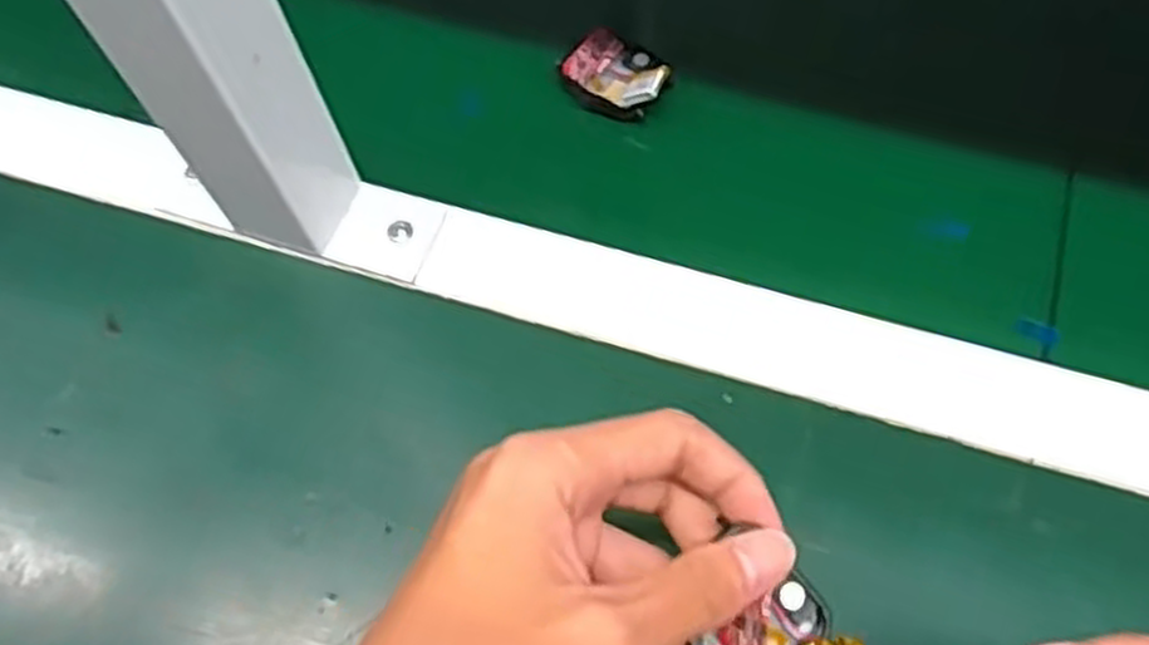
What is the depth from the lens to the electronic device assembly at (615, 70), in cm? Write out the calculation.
Edges: (570, 50), (655, 104)
Actual size across the view ≈ 4.5 cm
Apparent size = √((655 − 570)² + (104 − 50)²) = 101 px
Focal length ≈ 960 px
Distance = focal length × actual size / apparent size = 960 × 4.5 / 101 = 42.8 cm
